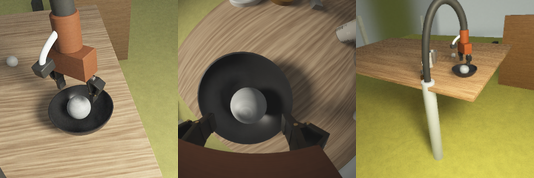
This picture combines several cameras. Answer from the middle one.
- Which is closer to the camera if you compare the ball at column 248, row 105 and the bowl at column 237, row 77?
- The ball.
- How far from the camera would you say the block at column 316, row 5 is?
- Approx. 14.4 cm.
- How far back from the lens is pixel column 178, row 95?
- Approx. 87.7 cm.
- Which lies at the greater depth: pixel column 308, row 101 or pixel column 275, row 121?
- Pixel column 308, row 101.
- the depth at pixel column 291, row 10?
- Approx. 16.7 cm.
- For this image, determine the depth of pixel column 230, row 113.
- Approx. 19.7 cm.
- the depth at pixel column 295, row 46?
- Approx. 18.7 cm.
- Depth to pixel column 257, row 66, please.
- Approx. 16.5 cm.
